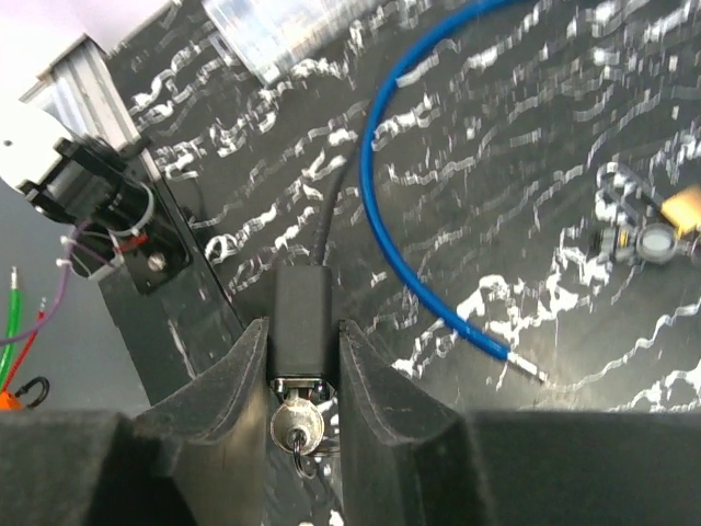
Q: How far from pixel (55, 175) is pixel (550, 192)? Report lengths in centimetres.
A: 42.4 cm.
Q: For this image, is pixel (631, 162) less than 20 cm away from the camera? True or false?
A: False.
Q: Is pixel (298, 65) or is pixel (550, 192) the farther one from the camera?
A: Pixel (298, 65).
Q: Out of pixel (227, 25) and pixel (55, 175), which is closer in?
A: Pixel (55, 175).
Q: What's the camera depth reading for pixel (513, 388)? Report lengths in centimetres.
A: 38.0 cm.
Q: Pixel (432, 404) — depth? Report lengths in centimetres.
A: 8.4 cm.
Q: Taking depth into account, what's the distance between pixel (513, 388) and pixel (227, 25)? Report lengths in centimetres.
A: 49.2 cm.
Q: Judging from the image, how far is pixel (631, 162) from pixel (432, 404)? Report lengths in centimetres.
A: 40.9 cm.
